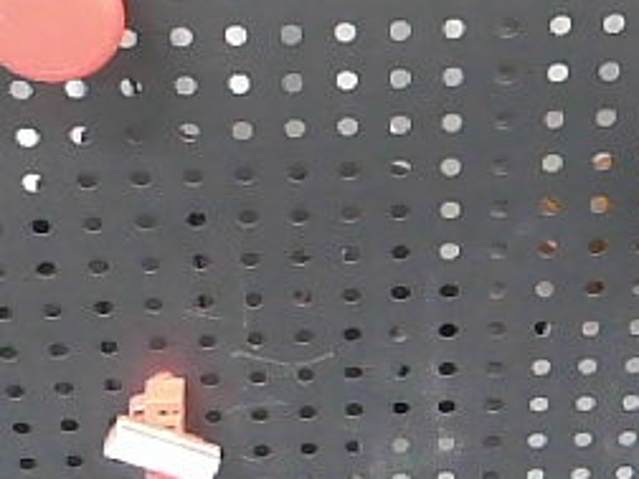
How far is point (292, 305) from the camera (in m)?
0.405
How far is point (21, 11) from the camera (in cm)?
32.7
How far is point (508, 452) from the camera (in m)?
0.437
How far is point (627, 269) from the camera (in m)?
0.404
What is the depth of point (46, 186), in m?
0.378
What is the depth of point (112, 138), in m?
0.371
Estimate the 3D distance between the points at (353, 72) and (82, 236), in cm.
10.1
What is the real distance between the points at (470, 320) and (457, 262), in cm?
2.3
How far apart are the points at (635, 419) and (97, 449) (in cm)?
18.5
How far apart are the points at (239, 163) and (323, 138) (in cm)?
2.7
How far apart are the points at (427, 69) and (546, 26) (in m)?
0.037
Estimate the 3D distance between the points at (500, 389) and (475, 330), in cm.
2.7
